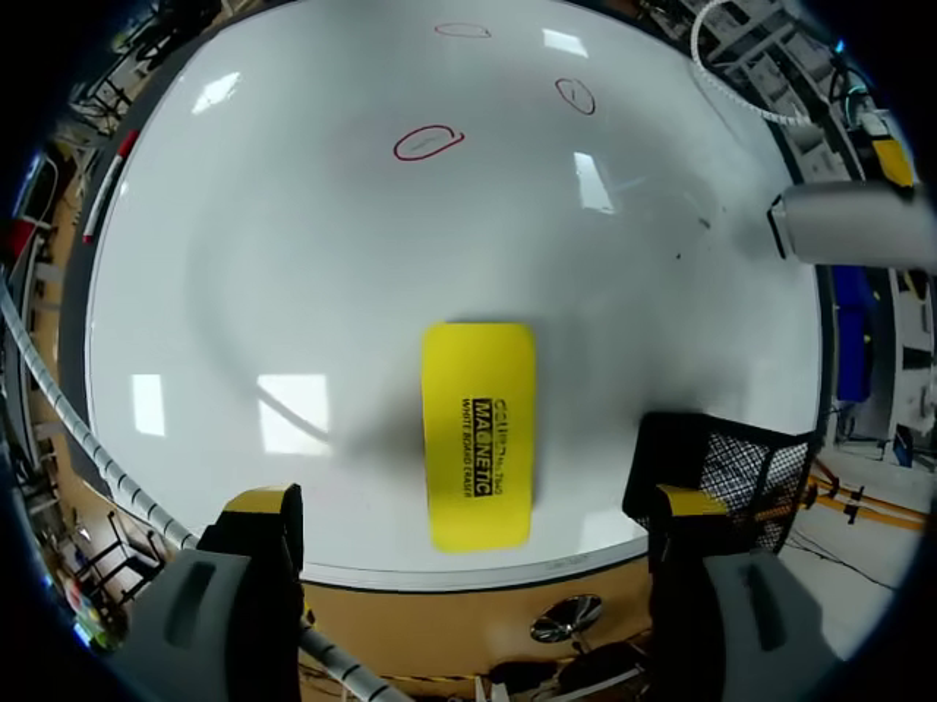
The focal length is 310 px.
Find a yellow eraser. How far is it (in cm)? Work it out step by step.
Pixel: (479, 366)
Endpoints: (425, 438), (533, 438)
Size in pixels = 533 − 425 = 108 px
Actual size ≈ 4.8 cm
Depth = focal length × actual size / size in pixels = 310 × 4.8 / 108 = 13.8 cm
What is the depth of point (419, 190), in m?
0.150
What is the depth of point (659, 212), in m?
0.173
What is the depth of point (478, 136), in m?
0.154
